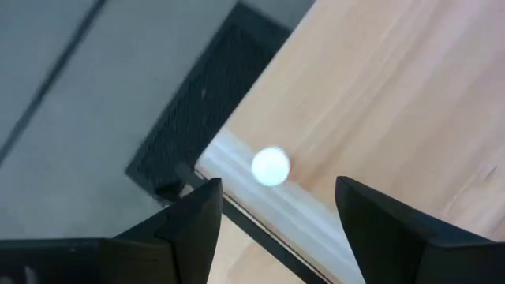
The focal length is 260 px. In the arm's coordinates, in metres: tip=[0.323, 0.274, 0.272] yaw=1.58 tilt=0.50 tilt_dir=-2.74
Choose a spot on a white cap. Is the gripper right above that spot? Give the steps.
White cap: pixel (271, 166)
Spot straight below the gripper: (295, 180)
Offset right in the image: about -0.014 m
Offset up in the image: about 0.011 m
Image right, in the arm's axes = (cos(yaw), sin(yaw)) = (cos(1.58), sin(1.58)) = (-0.009, 1.000)
Image up, in the arm's axes = (-sin(yaw), cos(yaw)) = (-1.000, -0.009)
Move = offset right * image right + offset up * image up = -0.014 * (-0.009, 1.000) + 0.011 * (-1.000, -0.009) = (-0.011, -0.014) m
New position = tip + move = (0.323, 0.274) + (-0.011, -0.014) = (0.312, 0.260) m
Length of the move = sqrt((-0.011)^2 + (-0.014)^2) = 0.018 m
Lined up (within 0.02 m)? 0.018 < 0.02, so yes
